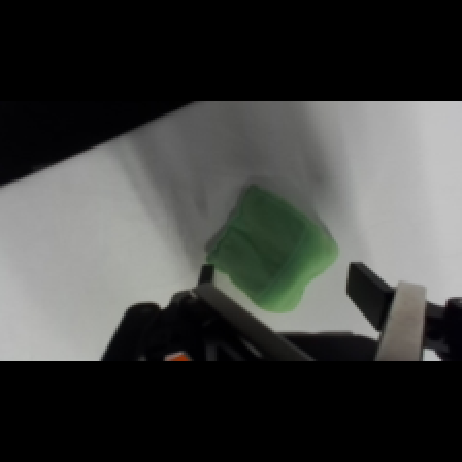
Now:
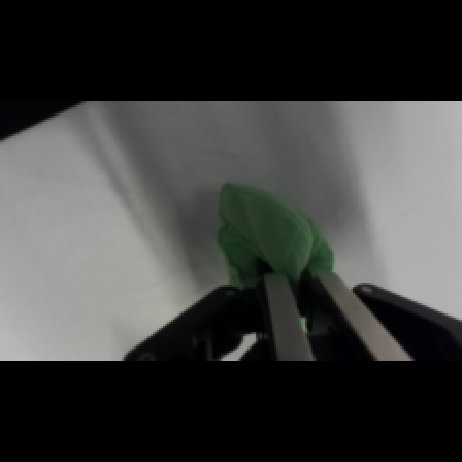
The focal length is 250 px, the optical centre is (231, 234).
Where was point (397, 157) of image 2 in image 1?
[369, 181]
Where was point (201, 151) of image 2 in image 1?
[216, 174]
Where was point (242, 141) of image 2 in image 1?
[248, 167]
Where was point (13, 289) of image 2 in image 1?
[60, 283]
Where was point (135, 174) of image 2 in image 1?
[163, 191]
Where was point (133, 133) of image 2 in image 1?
[162, 159]
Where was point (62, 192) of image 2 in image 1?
[104, 205]
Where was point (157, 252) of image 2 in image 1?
[179, 253]
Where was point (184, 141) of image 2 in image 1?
[203, 166]
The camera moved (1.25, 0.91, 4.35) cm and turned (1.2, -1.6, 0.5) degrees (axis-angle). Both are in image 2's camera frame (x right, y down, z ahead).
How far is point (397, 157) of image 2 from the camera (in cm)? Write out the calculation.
In image 1: (369, 181)
Lens distortion: small
With the camera's turn undone = (369, 181) rotated by (-1.2, 1.6, -0.5) degrees = (377, 184)
Parallax in y = 184 − 157 = 27 px
Pixels from centre = 184 − 234 = -50 px
Depth = (focal length × move down − pixels from centre × move ahead) / parallax = (250 × 0.91 − (-50) × 4.35) / 27 = (227.5 − (-217.5)) / 27 = 445 / 27 = 16.5 cm
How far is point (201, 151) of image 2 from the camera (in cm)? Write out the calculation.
In image 1: (216, 174)
Lens distortion: small
With the camera's turn undone = (216, 174) rotated by (-1.2, 1.6, -0.5) degrees = (223, 180)
Parallax in y = 180 − 151 = 29 px
Pixels from centre = 180 − 234 = -54 px
Depth = (focal length × move down − pixels from centre × move ahead) / parallax = (250 × 0.91 − (-54) × 4.35) / 29 = (227.5 − (-234.9)) / 29 = 462.4 / 29 = 15.9 cm
